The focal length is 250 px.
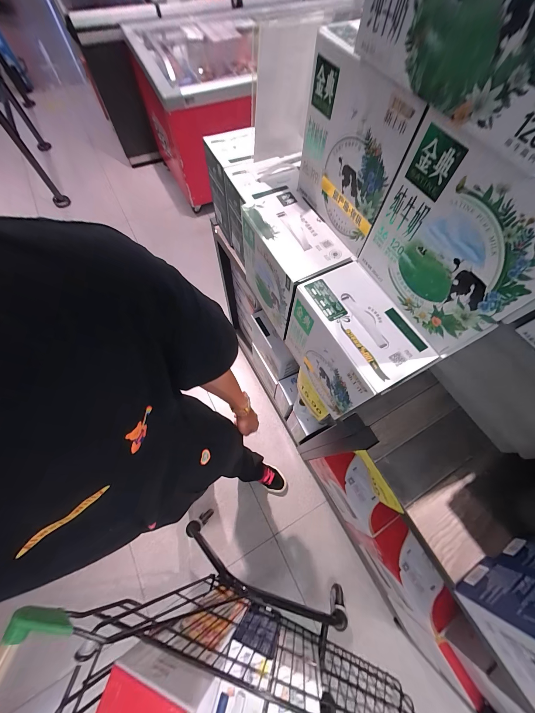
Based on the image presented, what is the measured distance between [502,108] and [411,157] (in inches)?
4.45

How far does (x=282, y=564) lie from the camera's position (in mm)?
1106

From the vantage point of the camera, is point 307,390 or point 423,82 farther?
point 307,390

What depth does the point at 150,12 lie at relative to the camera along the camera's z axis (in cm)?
139.1

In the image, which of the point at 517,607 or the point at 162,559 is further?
the point at 162,559

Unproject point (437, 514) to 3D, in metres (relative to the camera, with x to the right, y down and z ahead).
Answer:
(0.346, 0.322, 0.512)

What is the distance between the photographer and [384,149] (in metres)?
0.355

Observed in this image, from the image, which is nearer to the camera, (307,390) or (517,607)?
(517,607)

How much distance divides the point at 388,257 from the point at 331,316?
5.32 inches

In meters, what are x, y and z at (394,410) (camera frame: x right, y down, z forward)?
(0.303, 0.129, 0.599)

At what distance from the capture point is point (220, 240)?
82.9cm

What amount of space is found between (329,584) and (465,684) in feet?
1.569

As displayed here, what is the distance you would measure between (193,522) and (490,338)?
3.929 ft

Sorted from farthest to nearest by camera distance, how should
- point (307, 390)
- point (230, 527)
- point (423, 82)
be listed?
point (230, 527) → point (307, 390) → point (423, 82)

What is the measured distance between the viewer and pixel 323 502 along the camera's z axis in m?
1.207

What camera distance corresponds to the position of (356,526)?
35.31 inches

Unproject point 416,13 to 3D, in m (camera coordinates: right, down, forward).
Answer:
(0.156, -0.359, 0.263)

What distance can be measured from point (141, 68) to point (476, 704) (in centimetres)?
286.3

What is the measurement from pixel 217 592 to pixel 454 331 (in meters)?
0.909

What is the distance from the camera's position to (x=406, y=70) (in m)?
0.290

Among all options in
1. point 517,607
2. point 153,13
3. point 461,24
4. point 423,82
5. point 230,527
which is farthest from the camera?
point 153,13

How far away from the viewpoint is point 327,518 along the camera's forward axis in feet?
3.866

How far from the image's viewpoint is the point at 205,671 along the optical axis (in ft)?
1.460
